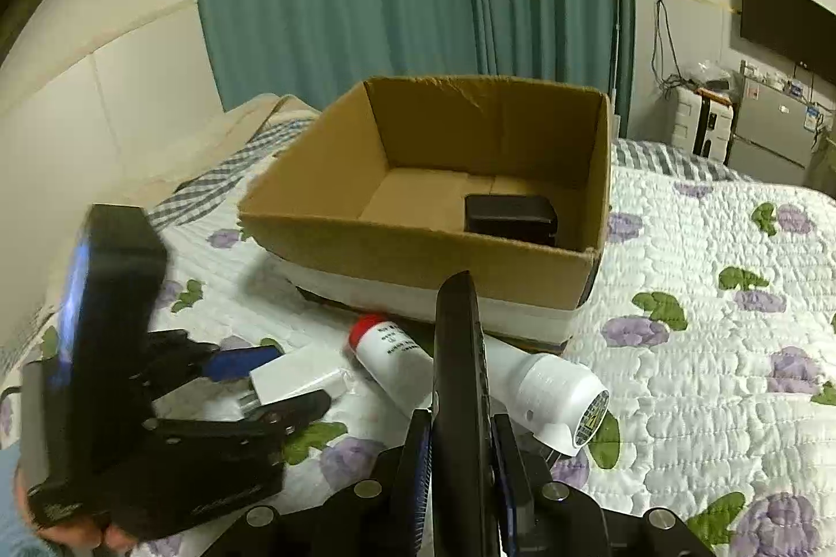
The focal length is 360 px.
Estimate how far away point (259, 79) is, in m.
0.81
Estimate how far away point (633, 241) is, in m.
0.27
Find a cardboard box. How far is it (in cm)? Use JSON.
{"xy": [360, 209], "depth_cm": 32.1}
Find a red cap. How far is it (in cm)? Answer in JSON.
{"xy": [366, 321], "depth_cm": 22.9}
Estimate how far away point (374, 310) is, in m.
0.24
